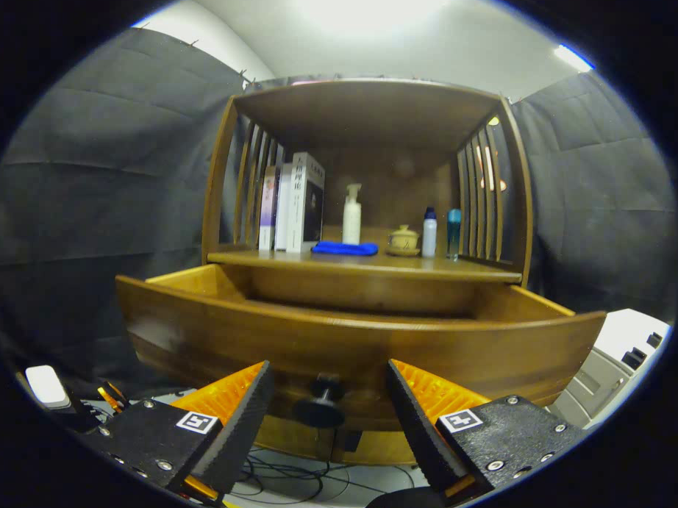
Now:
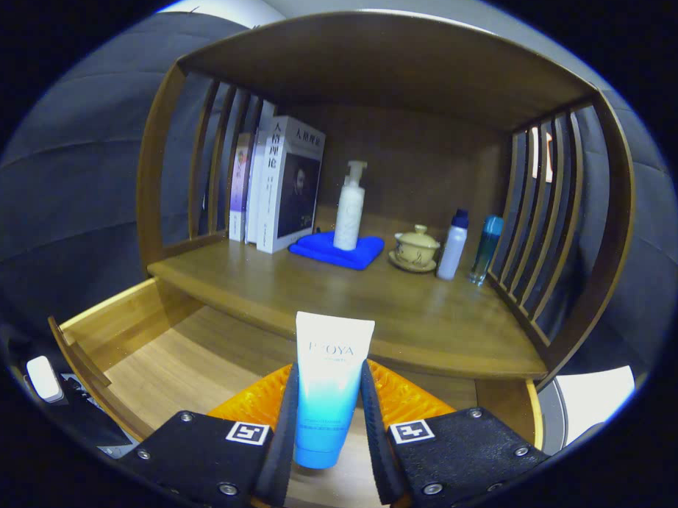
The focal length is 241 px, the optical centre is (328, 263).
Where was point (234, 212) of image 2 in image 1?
[264, 227]
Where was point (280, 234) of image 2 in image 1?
[304, 239]
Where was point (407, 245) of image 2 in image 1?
[397, 237]
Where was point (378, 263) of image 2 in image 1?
[379, 254]
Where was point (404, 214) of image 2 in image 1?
[389, 224]
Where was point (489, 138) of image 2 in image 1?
[441, 159]
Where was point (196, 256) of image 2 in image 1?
[241, 253]
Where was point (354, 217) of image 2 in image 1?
[356, 224]
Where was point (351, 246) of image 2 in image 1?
[357, 244]
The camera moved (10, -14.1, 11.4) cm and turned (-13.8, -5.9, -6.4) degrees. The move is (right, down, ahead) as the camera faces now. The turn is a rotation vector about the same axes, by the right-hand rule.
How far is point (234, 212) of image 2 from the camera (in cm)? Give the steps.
Match in image 1: (264, 227)
Lens distortion: too large to triangulate
Depth by eye ≈ 43.1 cm
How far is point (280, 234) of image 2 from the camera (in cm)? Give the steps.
Match in image 1: (304, 239)
Lens distortion: small
Corrected for the turn = (304, 239) rotated by (13.8, 5.9, 6.4) degrees = (335, 177)
Parallax in y = 177 - 234 = -57 px
Pixels from centre = 177 - 263 = -86 px
Depth = (focal length × move down - pixels from centre × move ahead) / parallax = (241 × (-14.1) - (-86) × 11.4) / (-57) = (-3398.1 - (-980.4)) / (-57) = -2417.7 / (-57) = 42.4 cm
